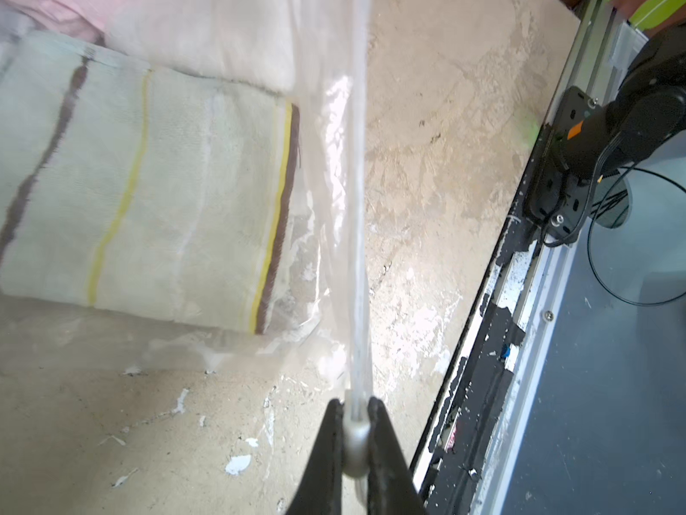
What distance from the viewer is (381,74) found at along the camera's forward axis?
30.8 centimetres

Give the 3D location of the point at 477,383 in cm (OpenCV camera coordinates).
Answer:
(12.8, 11.2, 26.9)

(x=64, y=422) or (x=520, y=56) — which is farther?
(x=520, y=56)

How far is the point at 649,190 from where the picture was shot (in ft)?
1.202

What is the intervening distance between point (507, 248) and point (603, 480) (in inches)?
9.28

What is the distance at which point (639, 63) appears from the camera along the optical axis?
0.756 feet

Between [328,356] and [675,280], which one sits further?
[675,280]

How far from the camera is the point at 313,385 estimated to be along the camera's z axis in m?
0.238

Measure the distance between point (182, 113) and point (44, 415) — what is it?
0.701 ft

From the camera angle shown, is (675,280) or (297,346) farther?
(675,280)

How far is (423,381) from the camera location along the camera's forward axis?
0.851 feet

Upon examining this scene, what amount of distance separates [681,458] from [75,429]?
1.880ft

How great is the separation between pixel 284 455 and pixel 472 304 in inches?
8.32

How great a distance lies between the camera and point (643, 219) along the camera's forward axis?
13.93 inches

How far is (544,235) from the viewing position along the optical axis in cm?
31.3

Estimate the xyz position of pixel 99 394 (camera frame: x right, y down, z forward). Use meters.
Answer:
(-0.166, 0.088, 0.208)

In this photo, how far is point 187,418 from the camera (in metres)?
0.217
